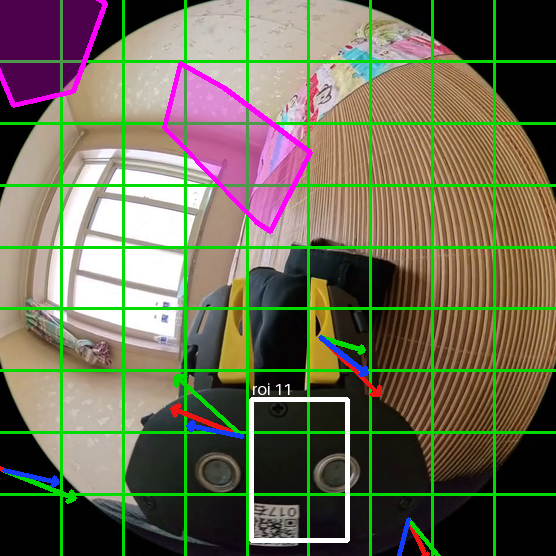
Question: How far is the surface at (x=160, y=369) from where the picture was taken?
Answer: around 165 cm

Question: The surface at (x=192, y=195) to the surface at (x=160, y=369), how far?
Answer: around 244 cm

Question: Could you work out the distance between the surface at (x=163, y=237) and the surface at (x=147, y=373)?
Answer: around 185 cm

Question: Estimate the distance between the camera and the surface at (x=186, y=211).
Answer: around 192 cm

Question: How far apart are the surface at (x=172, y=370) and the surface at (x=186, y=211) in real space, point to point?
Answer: around 216 cm

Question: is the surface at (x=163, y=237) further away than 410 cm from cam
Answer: no

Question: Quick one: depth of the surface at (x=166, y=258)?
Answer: around 185 cm

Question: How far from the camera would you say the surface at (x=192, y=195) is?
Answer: around 195 cm

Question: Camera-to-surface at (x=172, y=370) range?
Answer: around 171 cm

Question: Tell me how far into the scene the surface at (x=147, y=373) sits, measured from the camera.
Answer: around 158 cm

